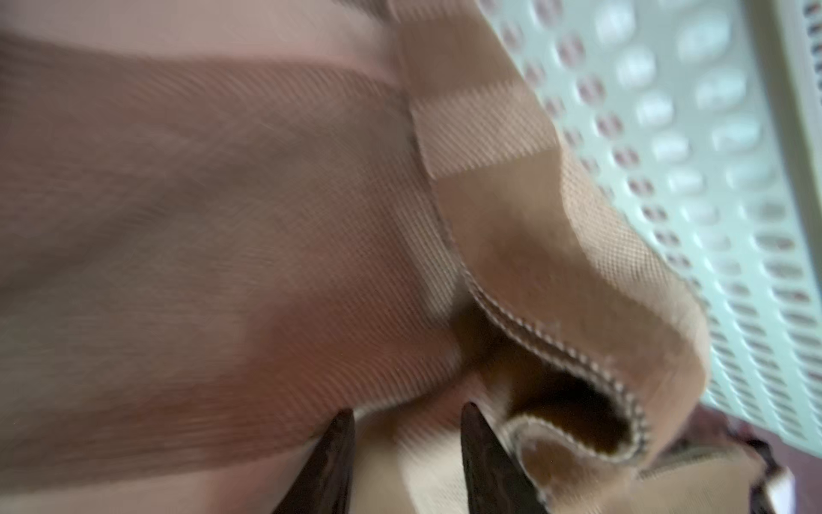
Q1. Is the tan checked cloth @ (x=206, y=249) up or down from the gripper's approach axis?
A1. up

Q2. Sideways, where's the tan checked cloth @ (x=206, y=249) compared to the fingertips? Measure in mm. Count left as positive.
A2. 60

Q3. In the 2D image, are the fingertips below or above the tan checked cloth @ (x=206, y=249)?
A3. below

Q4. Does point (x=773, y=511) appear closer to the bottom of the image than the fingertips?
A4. yes

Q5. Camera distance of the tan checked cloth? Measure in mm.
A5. 86

